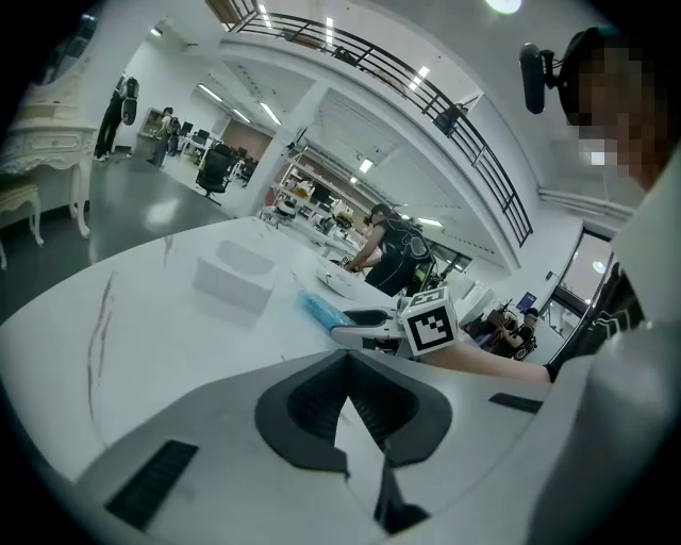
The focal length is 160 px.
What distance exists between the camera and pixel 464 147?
6.651ft

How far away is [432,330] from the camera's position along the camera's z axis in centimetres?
19.1

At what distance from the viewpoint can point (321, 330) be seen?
0.28m

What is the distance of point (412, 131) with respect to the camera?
1.80 metres

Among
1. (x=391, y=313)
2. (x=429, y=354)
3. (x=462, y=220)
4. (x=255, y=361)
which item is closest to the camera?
(x=255, y=361)

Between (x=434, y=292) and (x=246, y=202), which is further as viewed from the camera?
(x=246, y=202)

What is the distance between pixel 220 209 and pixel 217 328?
9.294 feet

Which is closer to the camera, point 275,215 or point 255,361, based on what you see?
point 255,361

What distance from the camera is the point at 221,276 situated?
7.41 inches

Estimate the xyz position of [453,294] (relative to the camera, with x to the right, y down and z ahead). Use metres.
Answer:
(2.964, 0.589, 3.859)

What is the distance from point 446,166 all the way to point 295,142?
2.31 meters

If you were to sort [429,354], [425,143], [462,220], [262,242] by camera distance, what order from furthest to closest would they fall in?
[462,220] → [425,143] → [262,242] → [429,354]

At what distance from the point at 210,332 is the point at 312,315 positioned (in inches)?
7.00

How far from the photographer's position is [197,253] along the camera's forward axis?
0.23m

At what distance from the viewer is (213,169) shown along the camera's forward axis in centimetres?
218.9

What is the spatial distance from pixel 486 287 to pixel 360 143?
4633 millimetres

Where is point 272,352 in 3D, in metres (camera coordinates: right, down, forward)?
(-0.093, 0.104, 0.186)

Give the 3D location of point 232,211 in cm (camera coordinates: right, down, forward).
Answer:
(-189.5, -104.2, 230.8)

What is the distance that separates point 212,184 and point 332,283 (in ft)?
11.12

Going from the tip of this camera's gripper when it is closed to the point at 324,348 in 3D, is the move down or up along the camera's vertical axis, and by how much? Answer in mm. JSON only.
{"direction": "down", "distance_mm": 70}

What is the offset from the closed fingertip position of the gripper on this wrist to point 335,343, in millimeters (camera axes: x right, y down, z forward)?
(-23, 72, 162)

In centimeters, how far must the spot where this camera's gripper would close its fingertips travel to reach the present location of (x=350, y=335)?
14.5

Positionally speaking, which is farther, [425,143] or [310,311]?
[425,143]

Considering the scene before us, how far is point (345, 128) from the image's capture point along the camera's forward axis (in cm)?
289.0

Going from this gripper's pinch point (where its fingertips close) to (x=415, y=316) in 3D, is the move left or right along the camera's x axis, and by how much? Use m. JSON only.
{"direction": "right", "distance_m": 0.085}

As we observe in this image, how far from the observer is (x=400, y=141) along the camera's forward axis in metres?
2.05

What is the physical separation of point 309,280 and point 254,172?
236.5 cm
